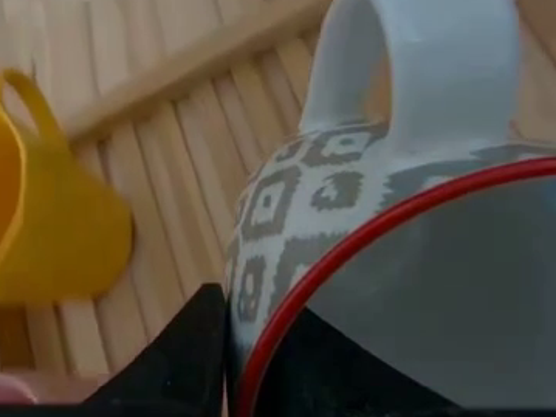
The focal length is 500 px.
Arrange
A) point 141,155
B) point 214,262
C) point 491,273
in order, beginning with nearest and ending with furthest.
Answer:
point 491,273 < point 214,262 < point 141,155

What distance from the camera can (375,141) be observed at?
90mm

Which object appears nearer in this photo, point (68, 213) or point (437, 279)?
point (437, 279)

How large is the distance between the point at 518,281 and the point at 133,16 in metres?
0.285

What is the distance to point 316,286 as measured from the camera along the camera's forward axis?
71 mm

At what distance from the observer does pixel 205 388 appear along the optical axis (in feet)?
0.201

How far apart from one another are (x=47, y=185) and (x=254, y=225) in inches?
5.24

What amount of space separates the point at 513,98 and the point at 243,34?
218 mm

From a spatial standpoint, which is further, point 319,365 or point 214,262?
point 214,262

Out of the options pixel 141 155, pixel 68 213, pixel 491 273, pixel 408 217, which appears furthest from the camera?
pixel 141 155

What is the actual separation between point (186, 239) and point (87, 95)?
0.406ft

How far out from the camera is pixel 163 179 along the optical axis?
0.280m

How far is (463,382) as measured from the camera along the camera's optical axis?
123 millimetres

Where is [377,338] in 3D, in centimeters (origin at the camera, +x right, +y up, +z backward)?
(2.3, -3.1, -12.1)

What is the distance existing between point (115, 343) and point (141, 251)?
2.05 inches

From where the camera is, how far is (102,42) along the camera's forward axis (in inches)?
12.60

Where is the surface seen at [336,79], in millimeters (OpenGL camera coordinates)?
(12, 27, -109)

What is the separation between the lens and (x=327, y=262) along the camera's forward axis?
7.0cm

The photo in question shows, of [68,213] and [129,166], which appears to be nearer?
[68,213]

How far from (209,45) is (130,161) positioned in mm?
80

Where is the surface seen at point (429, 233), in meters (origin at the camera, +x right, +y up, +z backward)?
(0.032, -0.005, -0.115)

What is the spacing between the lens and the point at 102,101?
29.1 centimetres

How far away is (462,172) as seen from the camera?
0.233ft
